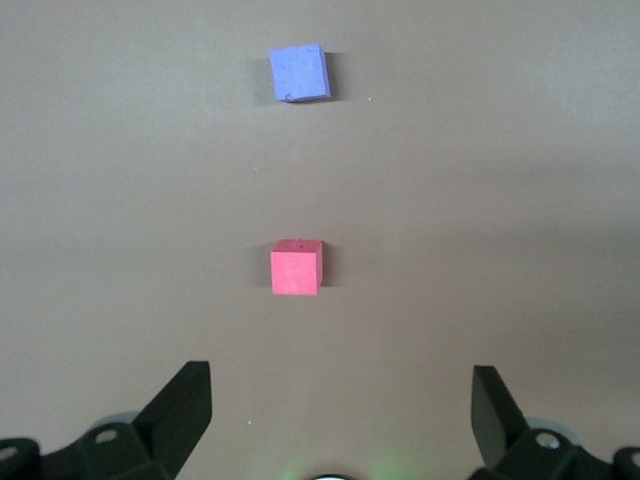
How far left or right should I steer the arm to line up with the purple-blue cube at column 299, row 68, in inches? Just about 2.9 inches to the left.
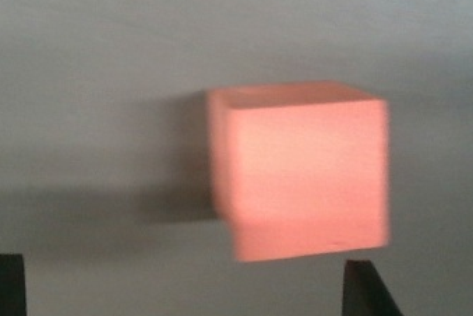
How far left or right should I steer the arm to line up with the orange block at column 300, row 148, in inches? Just about 1.6 inches to the right.
